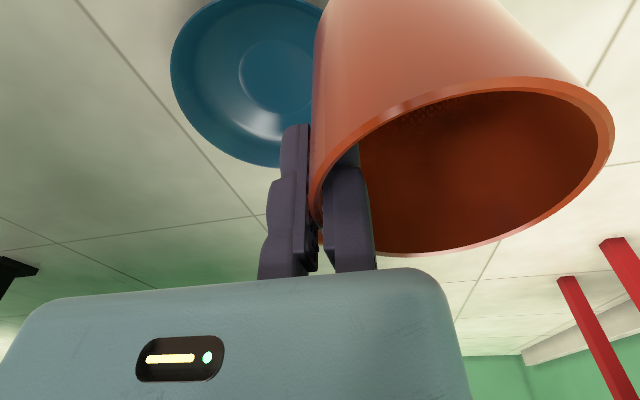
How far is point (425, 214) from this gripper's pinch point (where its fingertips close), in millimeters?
55

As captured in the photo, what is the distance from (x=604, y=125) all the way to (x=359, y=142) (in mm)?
95

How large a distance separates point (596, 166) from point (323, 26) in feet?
0.33

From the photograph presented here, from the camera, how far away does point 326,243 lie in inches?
3.10

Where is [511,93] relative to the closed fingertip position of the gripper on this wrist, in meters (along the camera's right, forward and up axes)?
(0.069, -0.010, 0.013)

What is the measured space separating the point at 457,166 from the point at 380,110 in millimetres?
84

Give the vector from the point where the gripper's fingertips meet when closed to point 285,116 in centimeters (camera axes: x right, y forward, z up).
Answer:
(-4.6, 24.4, 7.9)

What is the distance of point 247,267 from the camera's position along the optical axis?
2.576ft

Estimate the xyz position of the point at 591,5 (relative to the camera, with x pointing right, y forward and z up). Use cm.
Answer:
(25.4, 26.7, 18.2)

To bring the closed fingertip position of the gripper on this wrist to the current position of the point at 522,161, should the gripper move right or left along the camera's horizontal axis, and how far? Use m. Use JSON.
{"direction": "right", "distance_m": 0.070}

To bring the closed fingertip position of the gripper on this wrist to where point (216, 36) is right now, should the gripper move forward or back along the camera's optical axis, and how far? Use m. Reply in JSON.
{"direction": "forward", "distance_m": 0.158}

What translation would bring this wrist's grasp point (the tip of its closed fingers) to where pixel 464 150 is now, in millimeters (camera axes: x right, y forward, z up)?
(63, 12, -4)

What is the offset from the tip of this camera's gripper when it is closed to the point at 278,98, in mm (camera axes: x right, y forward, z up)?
(-51, 224, 94)

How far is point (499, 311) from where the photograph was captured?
1152 mm

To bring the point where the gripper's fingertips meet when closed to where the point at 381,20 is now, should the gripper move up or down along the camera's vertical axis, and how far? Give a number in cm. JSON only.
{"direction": "up", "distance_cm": 2.3}

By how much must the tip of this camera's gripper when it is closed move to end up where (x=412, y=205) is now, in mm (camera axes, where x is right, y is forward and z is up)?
(39, 12, -29)

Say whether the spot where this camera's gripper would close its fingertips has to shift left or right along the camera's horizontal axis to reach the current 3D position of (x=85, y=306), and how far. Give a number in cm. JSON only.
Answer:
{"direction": "left", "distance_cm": 5.9}

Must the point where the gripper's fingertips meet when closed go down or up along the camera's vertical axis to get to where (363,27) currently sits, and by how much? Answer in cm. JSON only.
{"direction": "up", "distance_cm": 2.4}

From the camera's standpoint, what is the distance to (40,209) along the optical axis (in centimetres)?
55.2

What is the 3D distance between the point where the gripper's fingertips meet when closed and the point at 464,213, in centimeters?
6.5
